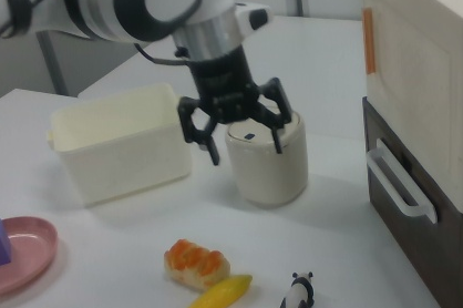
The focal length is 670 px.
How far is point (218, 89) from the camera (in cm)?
84.3
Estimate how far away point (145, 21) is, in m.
0.710
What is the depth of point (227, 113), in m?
0.891
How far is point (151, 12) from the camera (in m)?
0.708
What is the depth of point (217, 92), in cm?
84.6
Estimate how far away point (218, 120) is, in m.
0.891
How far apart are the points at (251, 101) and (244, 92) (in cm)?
1.6
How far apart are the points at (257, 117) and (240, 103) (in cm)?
3.1
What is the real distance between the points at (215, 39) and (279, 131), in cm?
16.7
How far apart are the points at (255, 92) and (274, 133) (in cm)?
6.5
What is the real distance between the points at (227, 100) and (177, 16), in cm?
17.5
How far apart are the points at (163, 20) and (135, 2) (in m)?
0.036
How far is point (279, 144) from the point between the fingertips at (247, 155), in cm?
5.1
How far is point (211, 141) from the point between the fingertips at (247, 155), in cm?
5.5
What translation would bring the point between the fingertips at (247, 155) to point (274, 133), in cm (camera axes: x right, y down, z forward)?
3.7, -2.9, -3.4
